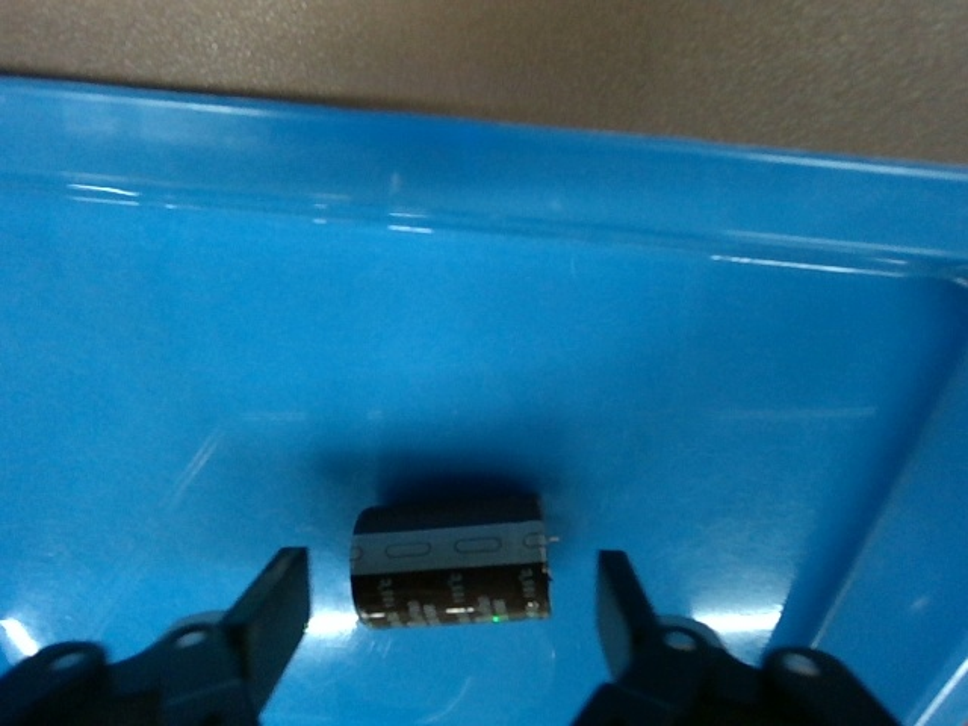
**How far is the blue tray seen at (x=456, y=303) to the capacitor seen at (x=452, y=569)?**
about 6.1 cm

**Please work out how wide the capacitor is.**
about 2.9 cm

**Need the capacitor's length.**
about 4.6 cm

